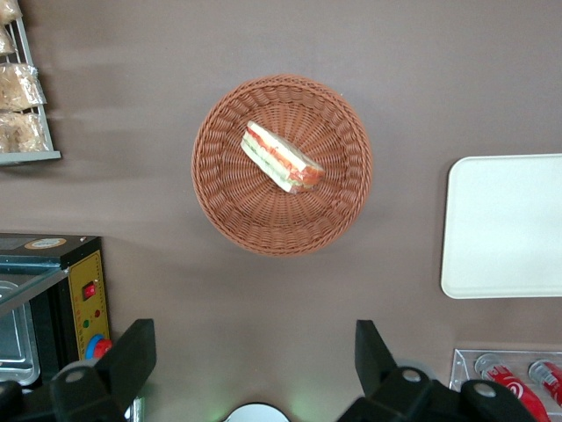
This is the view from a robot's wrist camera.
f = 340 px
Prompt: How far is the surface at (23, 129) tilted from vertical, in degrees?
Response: 80°

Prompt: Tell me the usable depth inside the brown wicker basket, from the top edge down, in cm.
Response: 4.7 centimetres

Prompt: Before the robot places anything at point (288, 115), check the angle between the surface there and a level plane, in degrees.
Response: 2°

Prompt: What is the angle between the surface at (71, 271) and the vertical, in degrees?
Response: 0°

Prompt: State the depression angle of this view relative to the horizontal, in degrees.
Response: 77°

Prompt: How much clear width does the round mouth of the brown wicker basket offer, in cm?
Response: 27.5 centimetres

